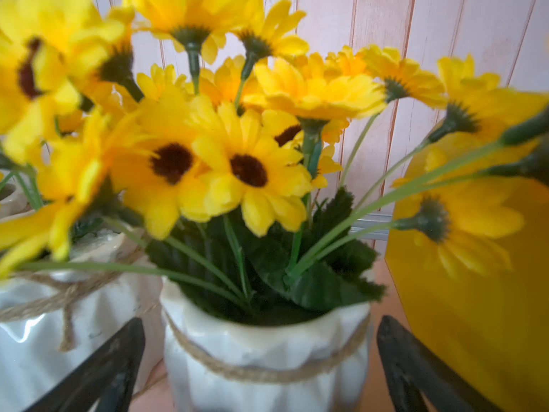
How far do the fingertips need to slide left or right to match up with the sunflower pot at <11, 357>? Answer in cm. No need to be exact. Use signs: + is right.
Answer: -10
